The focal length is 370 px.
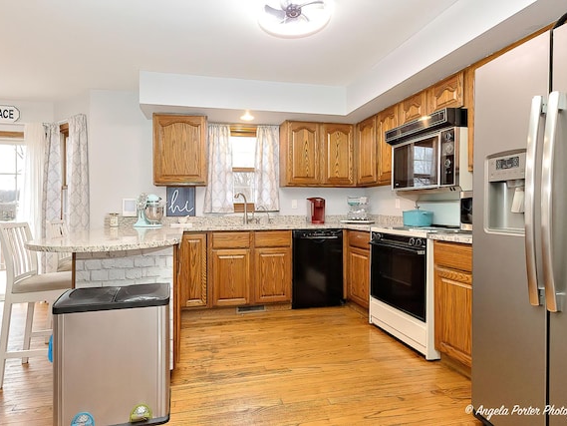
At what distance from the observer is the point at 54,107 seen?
455 centimetres

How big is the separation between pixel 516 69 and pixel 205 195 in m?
3.39

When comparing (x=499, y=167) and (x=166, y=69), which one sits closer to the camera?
(x=499, y=167)

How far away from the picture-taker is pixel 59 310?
1.66 meters

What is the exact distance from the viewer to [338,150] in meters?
4.32

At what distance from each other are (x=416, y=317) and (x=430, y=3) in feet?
6.96

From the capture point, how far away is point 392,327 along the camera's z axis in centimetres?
302

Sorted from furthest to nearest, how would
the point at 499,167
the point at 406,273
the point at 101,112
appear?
1. the point at 101,112
2. the point at 406,273
3. the point at 499,167

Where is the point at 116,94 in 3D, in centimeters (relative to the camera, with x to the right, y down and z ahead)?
(-183, -130, 413)

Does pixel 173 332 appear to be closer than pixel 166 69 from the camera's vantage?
Yes

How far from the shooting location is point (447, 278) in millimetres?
2417

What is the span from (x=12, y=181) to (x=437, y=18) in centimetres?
486

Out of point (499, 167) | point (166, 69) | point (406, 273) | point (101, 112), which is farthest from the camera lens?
point (101, 112)

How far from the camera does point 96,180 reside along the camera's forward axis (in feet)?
13.4

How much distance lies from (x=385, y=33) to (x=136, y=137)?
9.27 feet

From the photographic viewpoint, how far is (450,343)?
2.38 metres

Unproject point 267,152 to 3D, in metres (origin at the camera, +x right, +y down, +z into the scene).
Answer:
(-0.19, -0.73, 4.47)

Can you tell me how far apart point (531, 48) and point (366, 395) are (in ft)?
6.20

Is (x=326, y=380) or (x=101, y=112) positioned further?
(x=101, y=112)

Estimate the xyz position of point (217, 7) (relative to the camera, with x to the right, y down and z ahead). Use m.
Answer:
(-0.42, -1.32, 2.41)

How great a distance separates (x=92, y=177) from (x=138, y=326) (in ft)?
9.43

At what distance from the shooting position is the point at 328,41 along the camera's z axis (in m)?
2.89

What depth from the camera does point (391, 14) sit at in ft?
8.15
